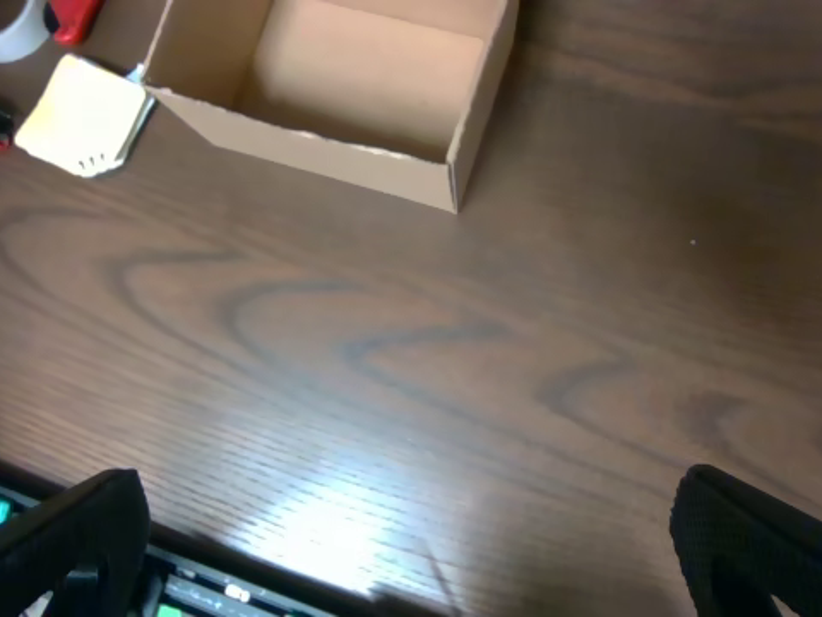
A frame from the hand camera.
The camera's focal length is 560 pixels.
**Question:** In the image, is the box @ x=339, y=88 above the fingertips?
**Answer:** Yes

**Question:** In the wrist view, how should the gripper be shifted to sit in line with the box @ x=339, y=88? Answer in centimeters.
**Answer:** Left 5.1 centimetres, then up 4.8 centimetres

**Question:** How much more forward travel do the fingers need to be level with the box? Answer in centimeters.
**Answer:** 36.6 centimetres

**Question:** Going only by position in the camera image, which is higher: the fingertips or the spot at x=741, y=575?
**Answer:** The fingertips

